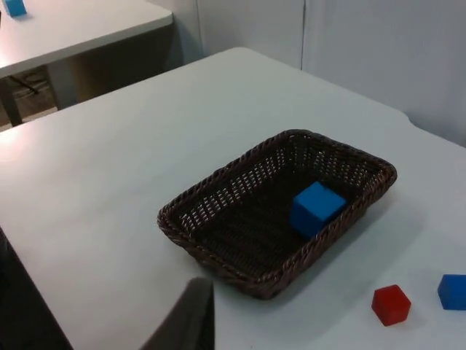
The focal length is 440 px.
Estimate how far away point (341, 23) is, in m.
0.875
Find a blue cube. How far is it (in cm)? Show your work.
Pixel: (317, 204)
Edge pixels: (294, 228), (331, 190)
Apparent size = √((331 - 294)² + (228 - 190)²) = 53 px
Real size ≈ 7.0 cm
Distance from the camera = focal length · real size / apparent size = 440 · 7.0 / 53 = 58.1 cm
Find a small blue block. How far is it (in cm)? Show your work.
Pixel: (452, 287)
Edge pixels: (451, 274), (451, 309)
Apparent size = 309 - 274 = 35 px
Real size ≈ 3.9 cm
Distance from the camera = focal length · real size / apparent size = 440 · 3.9 / 35 = 49.0 cm
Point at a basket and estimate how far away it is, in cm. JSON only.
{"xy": [230, 220], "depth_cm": 62.0}
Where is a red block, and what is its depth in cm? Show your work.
Pixel: (390, 302)
Edge pixels: (380, 289), (402, 321)
Apparent size = √((402 - 380)² + (321 - 289)²) = 39 px
Real size ≈ 4.2 cm
Distance from the camera = focal length · real size / apparent size = 440 · 4.2 / 39 = 47.4 cm
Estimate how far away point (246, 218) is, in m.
0.623
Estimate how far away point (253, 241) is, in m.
0.586
